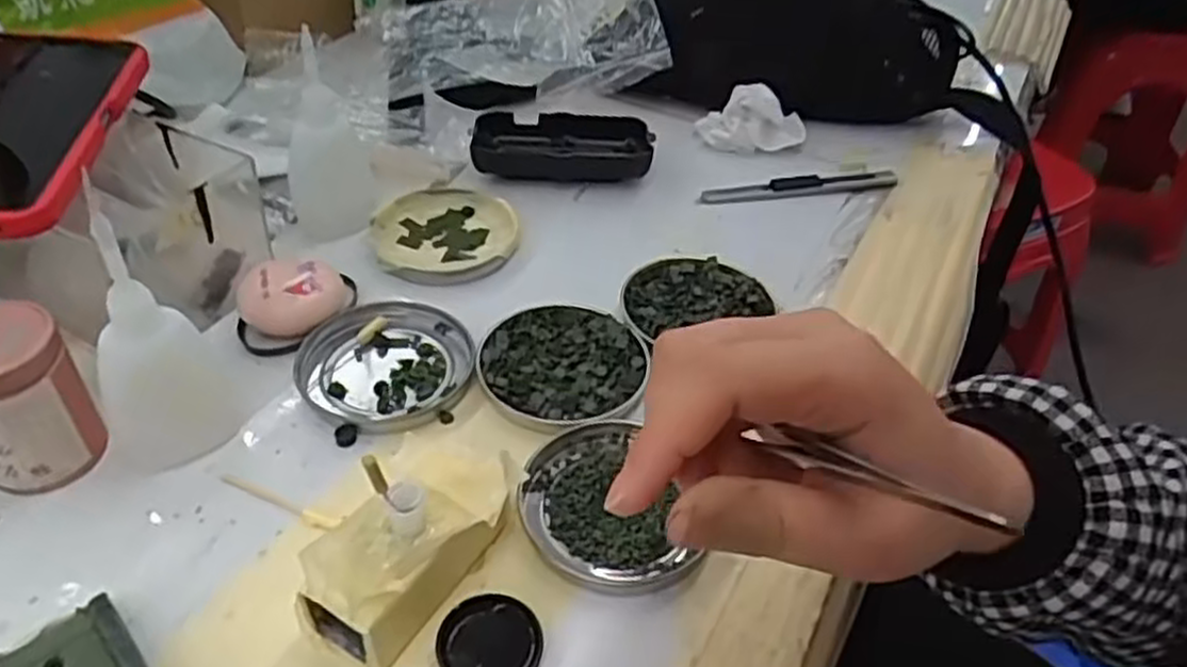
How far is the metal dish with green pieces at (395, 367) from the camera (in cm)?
39.3
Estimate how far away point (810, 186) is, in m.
0.525
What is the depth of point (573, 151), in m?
0.520
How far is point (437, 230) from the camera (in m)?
0.465
